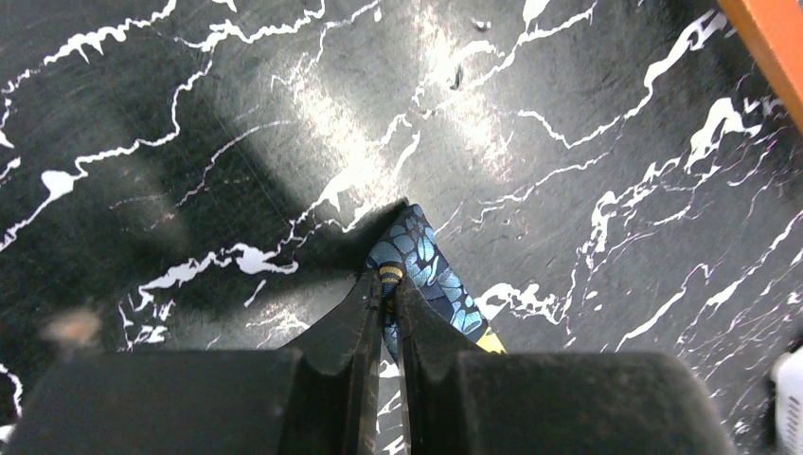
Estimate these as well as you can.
The distance from the gripper fingertips to the fabric at [405, 253] is what?
(A) 1.0 inches
(B) 0.6 inches
-> (B) 0.6 inches
